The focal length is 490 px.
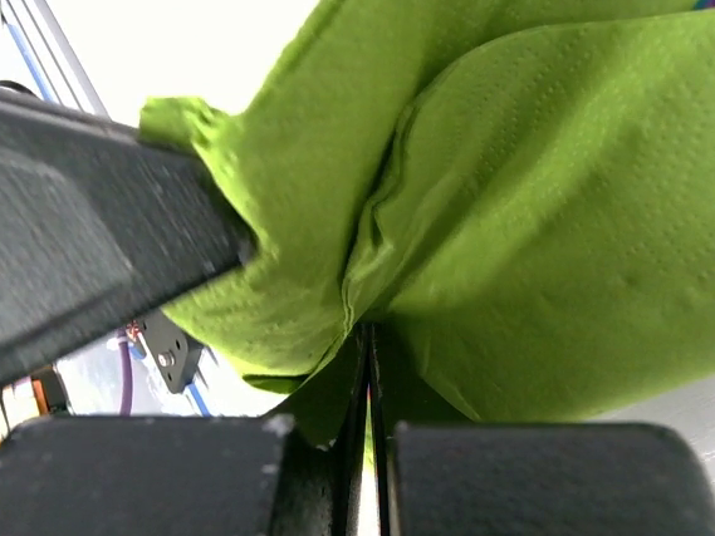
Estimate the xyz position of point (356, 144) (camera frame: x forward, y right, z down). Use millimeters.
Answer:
(82, 0, -20)

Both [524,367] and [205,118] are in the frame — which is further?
[524,367]

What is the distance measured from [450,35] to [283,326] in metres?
0.07

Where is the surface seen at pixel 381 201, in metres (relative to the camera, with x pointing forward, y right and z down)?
(0.100, 0.005, -0.013)

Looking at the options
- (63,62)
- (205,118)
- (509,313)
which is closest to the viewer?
(205,118)

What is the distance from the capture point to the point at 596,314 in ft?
0.31

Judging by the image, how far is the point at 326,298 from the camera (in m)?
0.10

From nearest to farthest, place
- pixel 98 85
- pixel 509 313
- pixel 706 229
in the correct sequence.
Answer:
pixel 706 229
pixel 509 313
pixel 98 85

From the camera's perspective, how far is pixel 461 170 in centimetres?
10.5

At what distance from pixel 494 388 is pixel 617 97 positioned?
69 millimetres

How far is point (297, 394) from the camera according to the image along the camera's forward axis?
92mm

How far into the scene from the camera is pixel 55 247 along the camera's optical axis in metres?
0.05

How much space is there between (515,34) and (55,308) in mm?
84

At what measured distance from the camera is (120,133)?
55 millimetres

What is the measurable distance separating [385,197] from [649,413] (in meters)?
0.07

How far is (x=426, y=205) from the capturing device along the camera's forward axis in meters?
0.11

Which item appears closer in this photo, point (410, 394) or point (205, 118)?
point (205, 118)

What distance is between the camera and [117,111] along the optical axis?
0.990ft

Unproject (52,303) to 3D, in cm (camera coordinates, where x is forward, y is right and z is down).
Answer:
(5.4, -3.3, 0.4)

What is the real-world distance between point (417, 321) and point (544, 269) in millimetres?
38

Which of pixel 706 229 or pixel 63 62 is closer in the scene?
pixel 706 229

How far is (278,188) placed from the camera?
67 mm

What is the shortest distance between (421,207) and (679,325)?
55 millimetres
